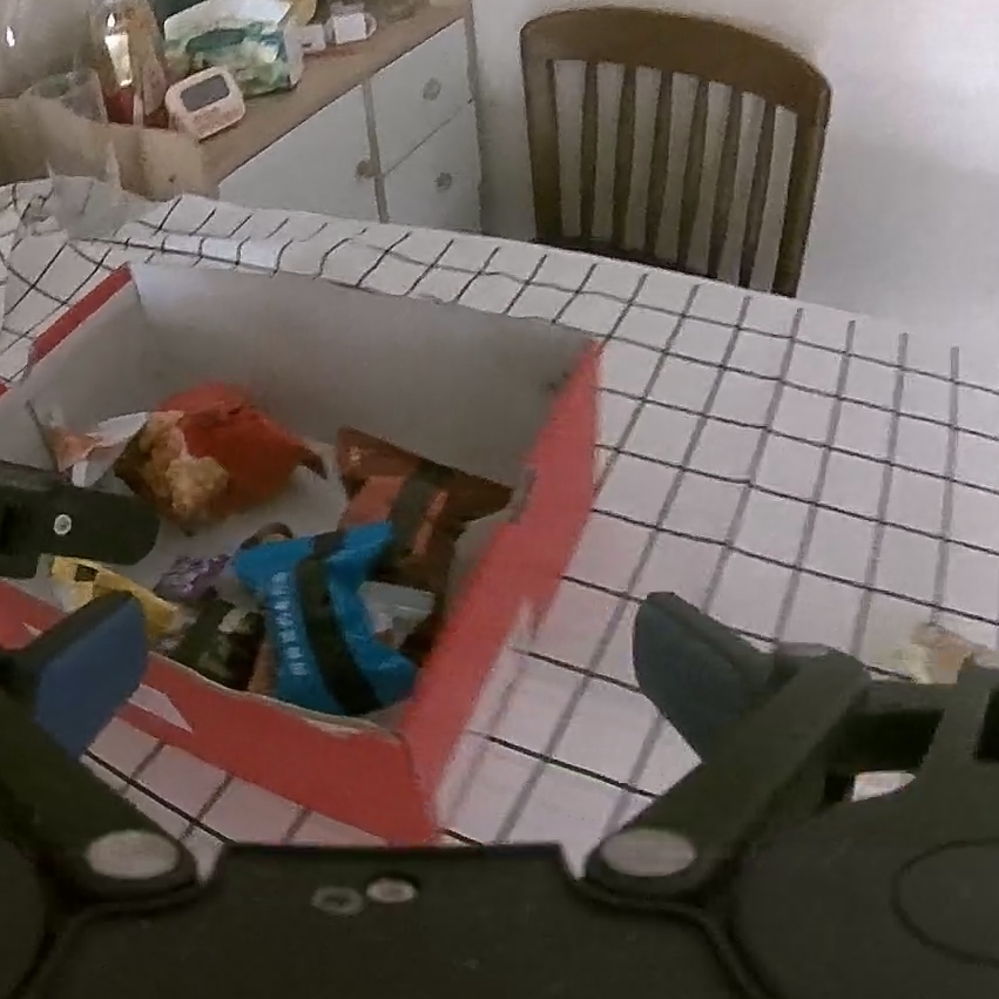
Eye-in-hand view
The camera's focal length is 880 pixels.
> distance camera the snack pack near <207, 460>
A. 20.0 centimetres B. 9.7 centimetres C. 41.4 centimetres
C.
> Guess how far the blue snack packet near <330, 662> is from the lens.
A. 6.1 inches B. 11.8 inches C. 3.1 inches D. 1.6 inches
B.
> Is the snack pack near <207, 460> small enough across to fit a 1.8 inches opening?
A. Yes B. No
B.
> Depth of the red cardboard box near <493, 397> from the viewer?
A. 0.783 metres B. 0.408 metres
B.
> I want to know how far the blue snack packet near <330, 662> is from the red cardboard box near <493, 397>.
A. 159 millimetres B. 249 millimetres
A.
